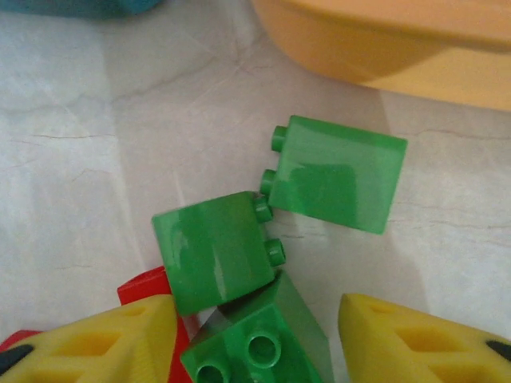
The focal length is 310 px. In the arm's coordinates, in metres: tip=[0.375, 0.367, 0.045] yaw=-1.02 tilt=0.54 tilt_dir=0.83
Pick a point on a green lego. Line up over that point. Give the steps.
Green lego: pixel (267, 348)
Going straight down, the gripper lands at: (256, 310)
Error right in the picture ≈ 0.005 m
Error up in the picture ≈ -0.005 m
Picture right, in the arm's axes = (cos(yaw), sin(yaw)) = (cos(-1.02), sin(-1.02)) = (0.523, -0.852)
Picture up, in the arm's axes = (-sin(yaw), cos(yaw)) = (0.852, 0.523)
Move = error right × picture right + error up × picture up = 0.005 × (0.523, -0.852) + (-0.005) × (0.852, 0.523) = (-0.002, -0.007) m
Goal = tip + move = (0.375, 0.367) + (-0.002, -0.007) = (0.373, 0.360) m
Length of the move = √((-0.002)² + (-0.007)²) = 0.007 m
Already lined up (within 0.02 m)? 0.007 < 0.02, so yes
